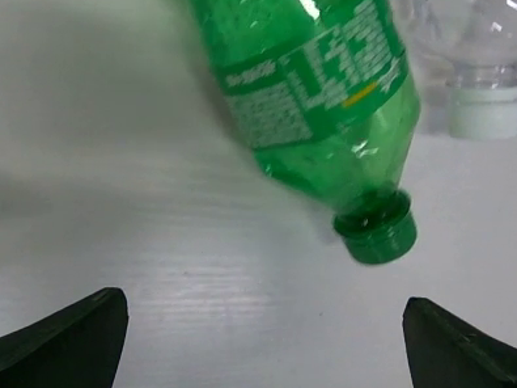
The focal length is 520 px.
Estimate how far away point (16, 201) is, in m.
0.166
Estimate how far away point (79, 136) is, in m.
0.170
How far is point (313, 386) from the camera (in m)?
0.261
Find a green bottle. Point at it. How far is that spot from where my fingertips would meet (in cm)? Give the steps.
Where the fingertips would meet: pixel (261, 305), depth: about 14.9 cm
Green bottle: pixel (303, 53), depth: about 14.0 cm
Forward = object depth - fingertip depth = 14.0 - 14.9 = -0.9 cm
Right of the fingertips: about 1.2 cm
Down from the fingertips: about -7.0 cm
Total distance = sqrt(forward^2 + right^2 + down^2) = sqrt((-0.9)^2 + 1.2^2 + (-7.0)^2) = 7.2 cm
